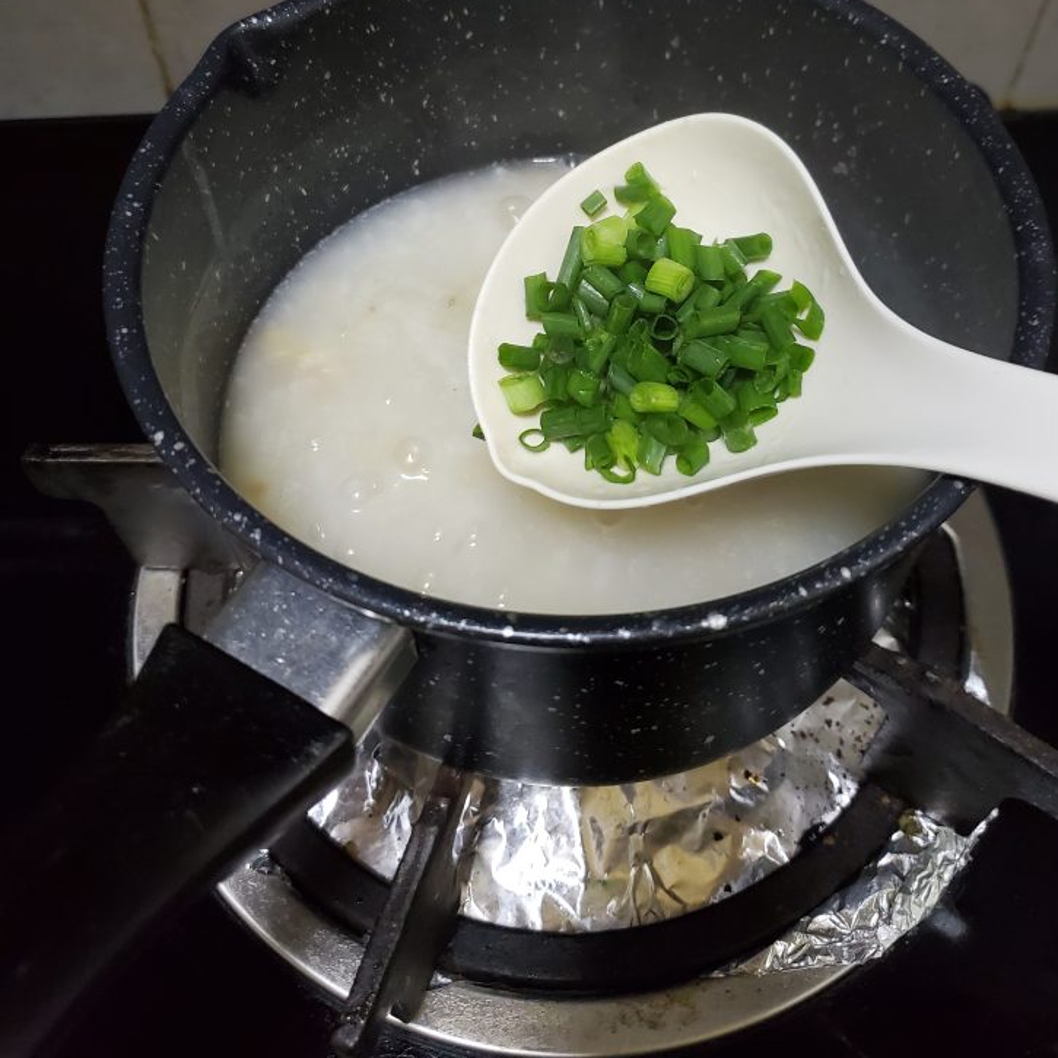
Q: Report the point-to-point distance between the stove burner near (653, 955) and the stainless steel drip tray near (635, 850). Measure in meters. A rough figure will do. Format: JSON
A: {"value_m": 0.02}
